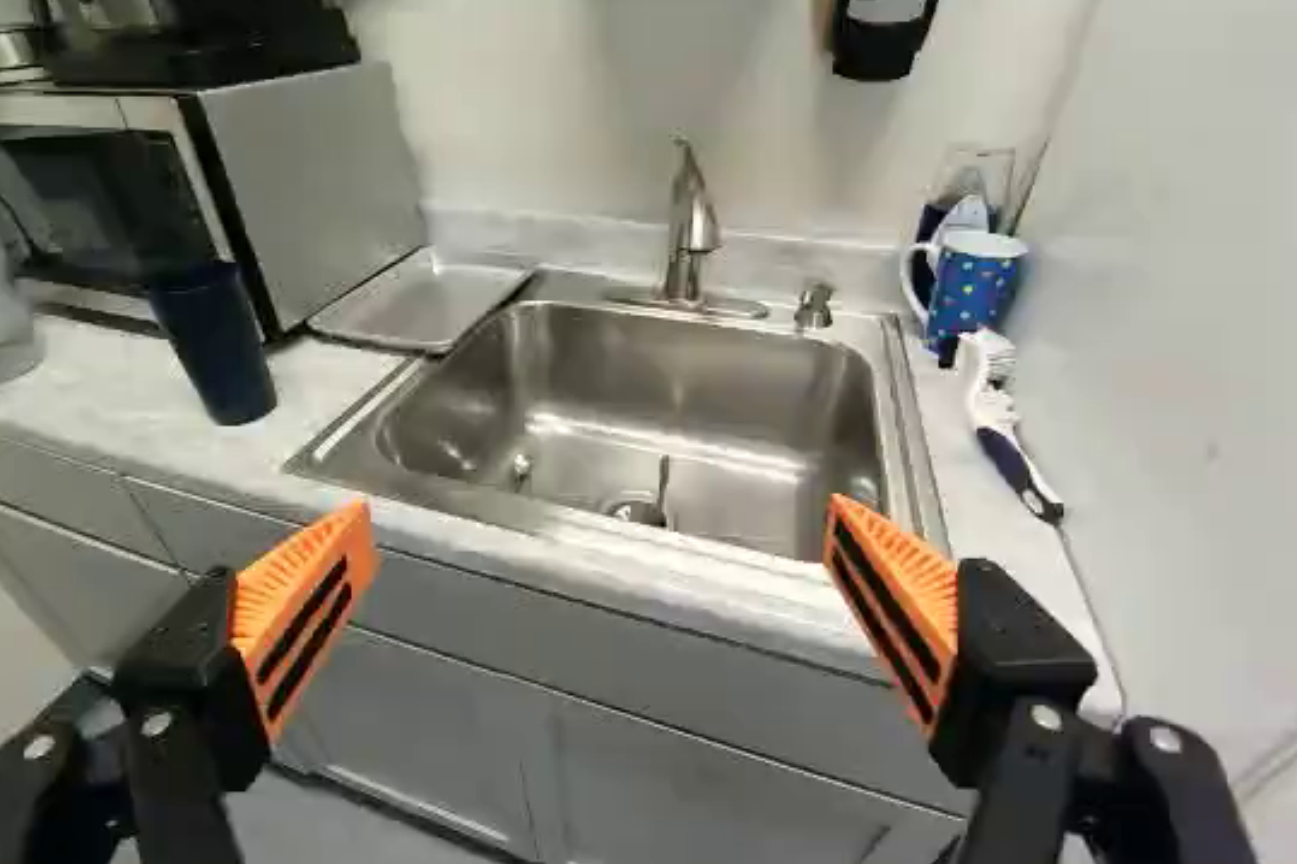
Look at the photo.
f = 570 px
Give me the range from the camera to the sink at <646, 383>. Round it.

Around 90 centimeters

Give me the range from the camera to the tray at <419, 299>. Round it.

Around 91 centimeters

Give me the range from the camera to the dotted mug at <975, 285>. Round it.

Around 67 centimeters

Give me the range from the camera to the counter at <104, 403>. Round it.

Around 68 centimeters

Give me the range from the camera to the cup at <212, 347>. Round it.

Around 58 centimeters

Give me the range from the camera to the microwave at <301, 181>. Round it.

Around 74 centimeters

